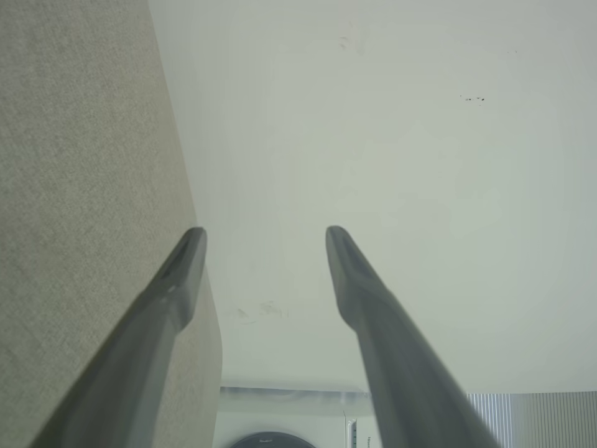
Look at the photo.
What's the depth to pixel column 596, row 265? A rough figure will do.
~88 cm.
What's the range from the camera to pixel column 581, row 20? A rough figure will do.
~50 cm.
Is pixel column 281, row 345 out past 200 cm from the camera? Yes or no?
No.
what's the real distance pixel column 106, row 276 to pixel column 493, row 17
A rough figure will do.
~66 cm.
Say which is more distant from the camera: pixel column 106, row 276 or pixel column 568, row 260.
Pixel column 568, row 260.
